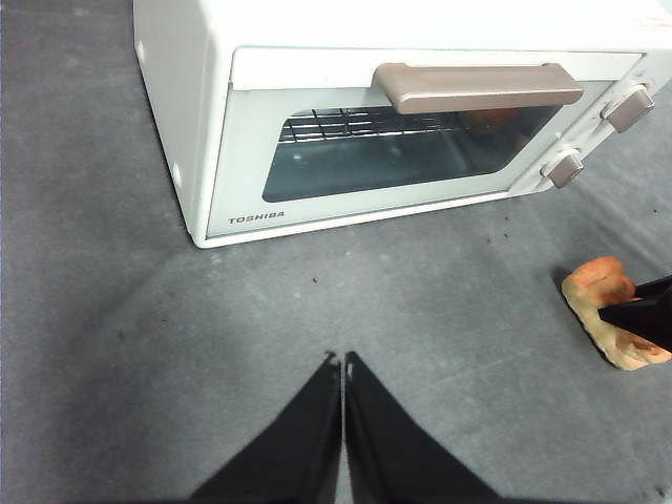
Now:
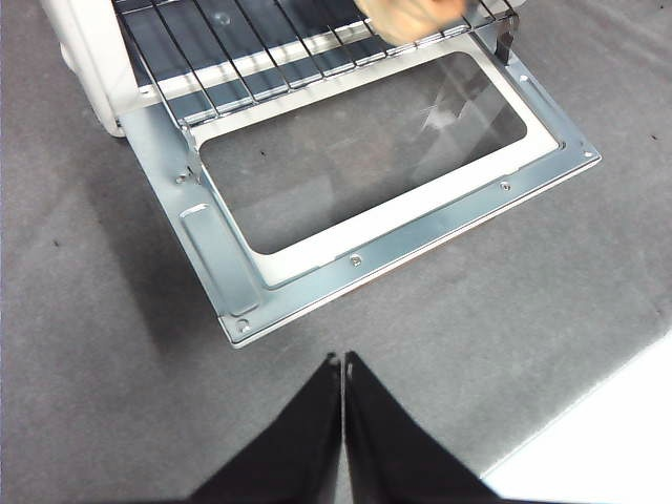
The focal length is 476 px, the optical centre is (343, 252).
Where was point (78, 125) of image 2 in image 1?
[159, 226]
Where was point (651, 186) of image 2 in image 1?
[640, 369]
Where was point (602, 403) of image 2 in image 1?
out of view
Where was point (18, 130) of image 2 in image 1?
[105, 221]
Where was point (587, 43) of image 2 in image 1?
[592, 231]
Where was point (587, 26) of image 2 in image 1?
[593, 216]
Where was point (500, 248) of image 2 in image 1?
[510, 406]
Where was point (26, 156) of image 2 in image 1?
[108, 247]
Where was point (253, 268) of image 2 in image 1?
hidden
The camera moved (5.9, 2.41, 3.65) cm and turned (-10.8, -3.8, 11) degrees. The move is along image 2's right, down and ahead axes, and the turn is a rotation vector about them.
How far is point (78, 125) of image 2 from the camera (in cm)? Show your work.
In image 1: (159, 226)
Lens distortion: small
Without the rotation = (159, 226) rotated by (10.8, 3.8, -11) degrees = (181, 169)
Shift in x = 181 - 78 = 103 px
Pixels from centre = 181 - 343 = -162 px
Depth = (focal length * move right - pixels from centre * move ahead) / shift = (476 * 5.9 - (-162) * 3.65) / 103 = (2808.4 - (-591.3)) / 103 = 3399.7 / 103 = 33.0 cm
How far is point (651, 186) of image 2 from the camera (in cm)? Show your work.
In image 1: (640, 369)
Lens distortion: small
Without the rotation = (640, 369) rotated by (10.8, 3.8, -11) degrees = (689, 218)
Shift in x = 689 - 651 = 38 px
Pixels from centre = 689 - 343 = 346 px
Depth = (focal length * move right - pixels from centre * move ahead) / shift = (476 * 5.9 - 346 * 3.65) / 38 = (2808.4 - 1262.9) / 38 = 1545.5 / 38 = 40.7 cm
